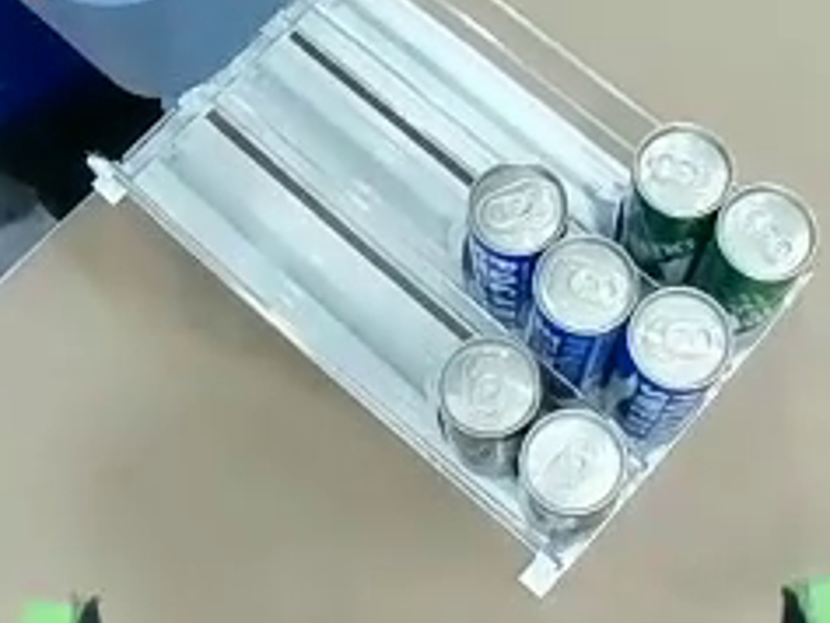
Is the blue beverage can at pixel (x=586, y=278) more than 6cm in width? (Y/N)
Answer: N
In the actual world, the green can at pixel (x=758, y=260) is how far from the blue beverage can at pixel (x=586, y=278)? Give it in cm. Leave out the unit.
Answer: 8.7
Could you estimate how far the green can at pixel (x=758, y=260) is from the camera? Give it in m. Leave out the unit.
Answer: 0.613
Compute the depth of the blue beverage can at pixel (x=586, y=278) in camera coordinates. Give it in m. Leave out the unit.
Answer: 0.611
